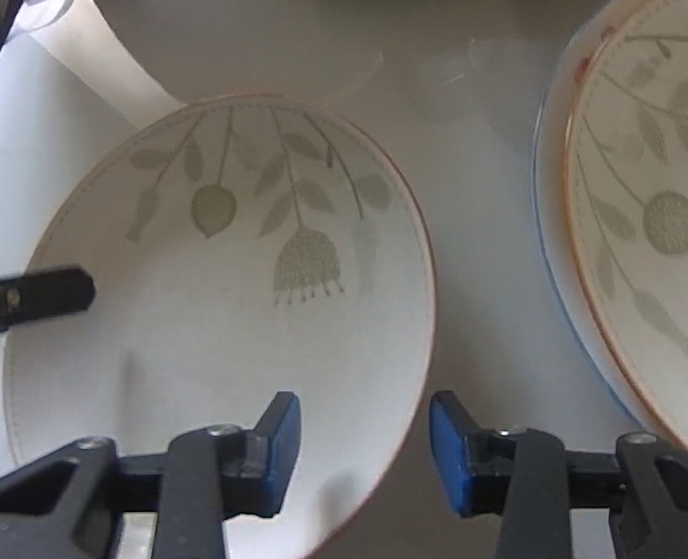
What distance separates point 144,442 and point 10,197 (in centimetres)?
24.3

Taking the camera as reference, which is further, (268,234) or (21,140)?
(21,140)

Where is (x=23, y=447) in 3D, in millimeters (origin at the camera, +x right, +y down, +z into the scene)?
(-119, 63, 190)

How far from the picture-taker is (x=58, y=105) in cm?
36.0

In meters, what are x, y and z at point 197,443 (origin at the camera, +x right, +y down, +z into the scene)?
(-0.024, 0.027, 0.093)

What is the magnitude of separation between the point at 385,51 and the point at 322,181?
0.383ft

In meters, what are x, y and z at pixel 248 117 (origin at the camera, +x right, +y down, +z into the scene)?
(-0.032, -0.054, 0.192)

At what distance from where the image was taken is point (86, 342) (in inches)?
8.31

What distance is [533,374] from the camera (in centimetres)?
19.4

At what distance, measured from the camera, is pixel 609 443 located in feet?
0.577

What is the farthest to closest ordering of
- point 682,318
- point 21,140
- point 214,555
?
1. point 21,140
2. point 682,318
3. point 214,555

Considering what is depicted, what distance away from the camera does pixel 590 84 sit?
170 mm

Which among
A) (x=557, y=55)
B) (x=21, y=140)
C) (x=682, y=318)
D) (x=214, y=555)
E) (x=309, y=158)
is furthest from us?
(x=21, y=140)

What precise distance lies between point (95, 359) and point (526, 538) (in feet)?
0.608

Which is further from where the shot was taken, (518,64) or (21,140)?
(21,140)

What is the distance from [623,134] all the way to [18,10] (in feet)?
1.731

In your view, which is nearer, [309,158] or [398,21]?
[309,158]

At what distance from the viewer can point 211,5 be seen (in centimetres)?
33.3

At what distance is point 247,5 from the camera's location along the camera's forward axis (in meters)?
0.319

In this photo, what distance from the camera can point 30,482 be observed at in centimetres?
7.8

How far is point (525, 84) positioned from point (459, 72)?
31 millimetres

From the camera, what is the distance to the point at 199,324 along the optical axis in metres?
0.205

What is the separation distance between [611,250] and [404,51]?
14.8cm
